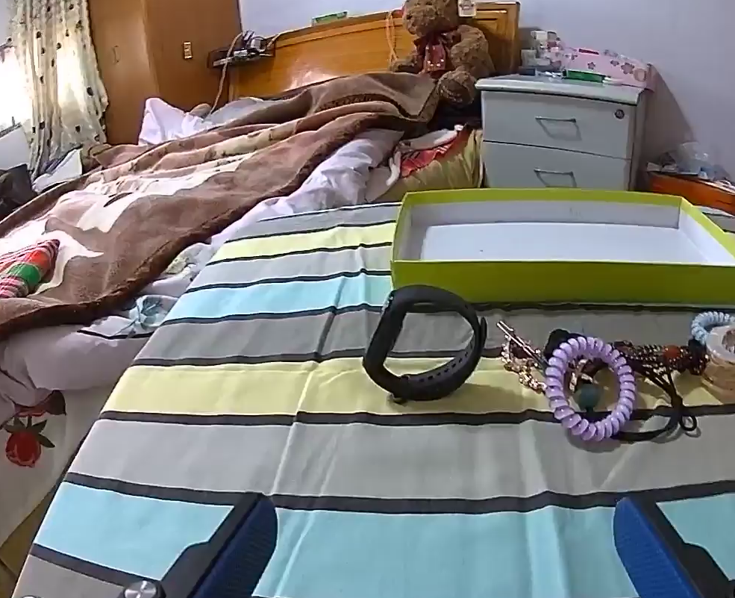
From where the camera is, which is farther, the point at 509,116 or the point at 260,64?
the point at 260,64

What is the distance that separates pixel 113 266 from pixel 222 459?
20.11 inches

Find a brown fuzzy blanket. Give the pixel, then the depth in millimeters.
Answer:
(77, 245), 801 millimeters

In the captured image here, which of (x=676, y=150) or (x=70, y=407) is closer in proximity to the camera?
(x=70, y=407)

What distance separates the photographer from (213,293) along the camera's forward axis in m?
0.382

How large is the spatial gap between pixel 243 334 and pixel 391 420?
14.1 centimetres

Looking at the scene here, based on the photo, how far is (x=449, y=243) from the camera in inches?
15.37

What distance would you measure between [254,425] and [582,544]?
0.175 meters

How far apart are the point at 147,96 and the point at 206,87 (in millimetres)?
303

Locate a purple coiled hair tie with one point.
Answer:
(585, 390)

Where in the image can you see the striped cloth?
(451,528)

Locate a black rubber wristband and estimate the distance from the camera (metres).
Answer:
(424, 353), 0.271 metres

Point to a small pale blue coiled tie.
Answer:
(708, 325)

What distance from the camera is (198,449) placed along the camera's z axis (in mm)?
230

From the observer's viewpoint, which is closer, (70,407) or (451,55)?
(70,407)

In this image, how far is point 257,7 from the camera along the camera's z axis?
1978mm

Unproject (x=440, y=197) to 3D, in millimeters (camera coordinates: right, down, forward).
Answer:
(67, -97, 425)

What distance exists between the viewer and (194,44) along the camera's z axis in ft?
6.319

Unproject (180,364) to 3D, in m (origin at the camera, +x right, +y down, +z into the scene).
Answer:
(-0.132, 0.041, 0.300)

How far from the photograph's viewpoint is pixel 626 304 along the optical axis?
287 mm

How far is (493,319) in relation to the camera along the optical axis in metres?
0.289

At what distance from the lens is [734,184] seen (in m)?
1.070
